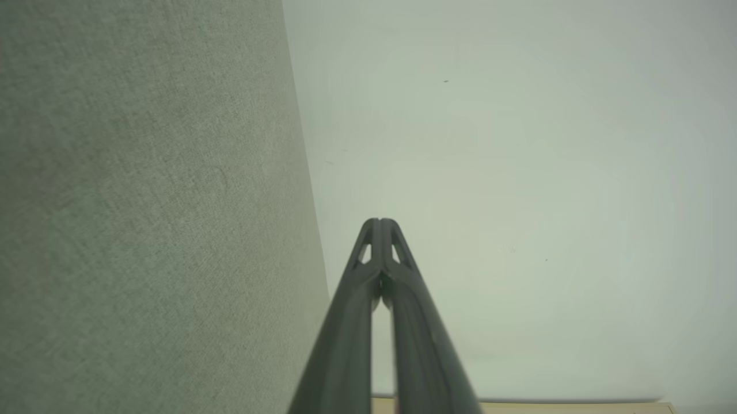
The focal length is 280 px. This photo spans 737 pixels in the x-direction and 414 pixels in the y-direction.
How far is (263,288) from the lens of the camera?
27.3 centimetres

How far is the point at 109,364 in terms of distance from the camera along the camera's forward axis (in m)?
0.127

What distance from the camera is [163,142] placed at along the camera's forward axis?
0.493ft

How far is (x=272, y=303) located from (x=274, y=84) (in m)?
0.234

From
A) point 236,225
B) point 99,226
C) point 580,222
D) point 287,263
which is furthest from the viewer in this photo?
point 580,222

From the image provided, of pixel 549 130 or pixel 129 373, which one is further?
pixel 549 130

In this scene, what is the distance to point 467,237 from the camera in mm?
640

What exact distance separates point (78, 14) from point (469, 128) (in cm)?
54.5

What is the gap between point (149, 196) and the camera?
14.3 cm

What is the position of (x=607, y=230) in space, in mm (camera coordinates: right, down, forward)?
(526, 29, 599)

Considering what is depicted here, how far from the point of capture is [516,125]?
0.520 metres

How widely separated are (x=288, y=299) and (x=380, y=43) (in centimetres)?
46.0

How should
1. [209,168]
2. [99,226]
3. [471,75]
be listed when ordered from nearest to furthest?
1. [99,226]
2. [209,168]
3. [471,75]

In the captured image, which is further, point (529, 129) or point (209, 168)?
point (529, 129)

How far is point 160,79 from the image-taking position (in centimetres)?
14.6

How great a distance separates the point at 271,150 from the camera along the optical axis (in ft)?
0.928

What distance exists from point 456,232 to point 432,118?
0.849 feet

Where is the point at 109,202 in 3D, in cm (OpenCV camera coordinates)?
(-12.0, -0.7, 12.3)

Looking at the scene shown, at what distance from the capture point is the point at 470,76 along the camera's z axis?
0.504 m

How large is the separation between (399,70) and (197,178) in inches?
17.86

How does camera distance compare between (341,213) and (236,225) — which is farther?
(341,213)

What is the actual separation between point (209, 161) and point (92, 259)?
0.297 ft

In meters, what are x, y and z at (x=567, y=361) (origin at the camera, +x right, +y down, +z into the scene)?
(0.600, 0.437, 0.816)
